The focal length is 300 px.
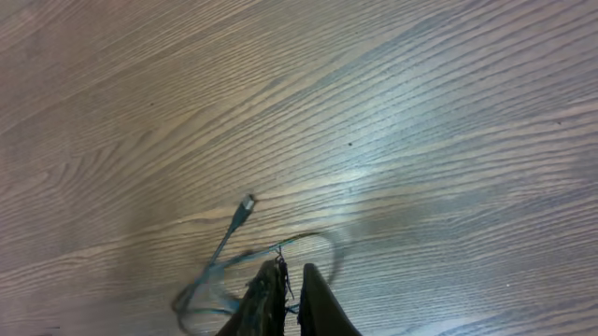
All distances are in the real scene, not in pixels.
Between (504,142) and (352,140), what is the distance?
0.137 meters

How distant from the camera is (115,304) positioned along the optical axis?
390mm

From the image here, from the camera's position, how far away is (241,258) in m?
0.343

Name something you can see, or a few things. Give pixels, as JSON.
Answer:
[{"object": "cable", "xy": [240, 214]}]

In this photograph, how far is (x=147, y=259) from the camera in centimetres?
37.8

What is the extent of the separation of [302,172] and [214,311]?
19.3 cm

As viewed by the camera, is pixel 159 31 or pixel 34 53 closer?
pixel 159 31

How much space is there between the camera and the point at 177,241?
36.7 centimetres

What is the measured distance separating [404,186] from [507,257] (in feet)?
0.356

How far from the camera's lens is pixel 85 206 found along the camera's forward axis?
40.9 cm

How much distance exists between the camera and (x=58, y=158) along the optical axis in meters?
0.426

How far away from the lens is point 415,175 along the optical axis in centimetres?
29.4

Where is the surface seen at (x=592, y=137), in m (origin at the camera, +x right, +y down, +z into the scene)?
(0.253, -0.025, 0.256)

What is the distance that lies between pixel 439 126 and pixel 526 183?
0.293 feet

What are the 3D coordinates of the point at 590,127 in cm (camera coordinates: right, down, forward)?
(25.1, -3.3, 25.6)

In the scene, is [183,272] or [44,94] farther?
[44,94]

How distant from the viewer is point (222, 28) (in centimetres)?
35.9

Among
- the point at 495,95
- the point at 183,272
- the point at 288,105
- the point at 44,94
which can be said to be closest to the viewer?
the point at 495,95
